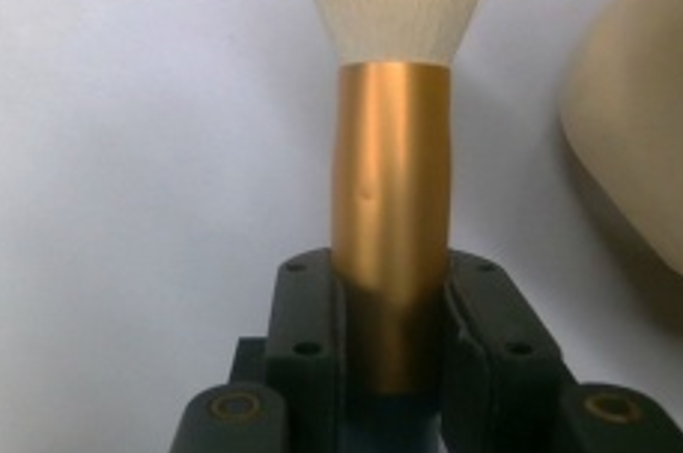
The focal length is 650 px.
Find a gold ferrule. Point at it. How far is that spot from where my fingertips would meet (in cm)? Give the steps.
Where the fingertips would meet: pixel (378, 302), depth: about 11.2 cm
Gold ferrule: pixel (392, 165), depth: about 7.5 cm
Ahead = object depth - fingertip depth = 7.5 - 11.2 = -3.7 cm
Right of the fingertips: about -0.1 cm
Down from the fingertips: about -1.8 cm
Distance = sqrt(ahead^2 + right^2 + down^2) = sqrt((-3.7)^2 + (-0.1)^2 + (-1.8)^2) = 4.1 cm
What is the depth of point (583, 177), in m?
0.135
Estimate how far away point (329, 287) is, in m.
0.083
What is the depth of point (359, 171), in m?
0.077
